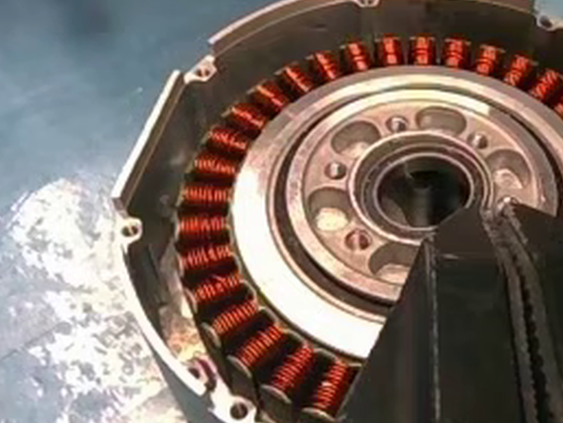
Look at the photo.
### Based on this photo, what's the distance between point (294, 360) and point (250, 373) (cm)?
0.6 centimetres

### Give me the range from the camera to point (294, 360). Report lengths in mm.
128 millimetres

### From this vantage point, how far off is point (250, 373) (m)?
0.128 metres

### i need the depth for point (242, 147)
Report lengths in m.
0.154 metres

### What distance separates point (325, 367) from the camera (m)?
0.128 metres

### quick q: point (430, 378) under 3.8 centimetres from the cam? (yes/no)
no

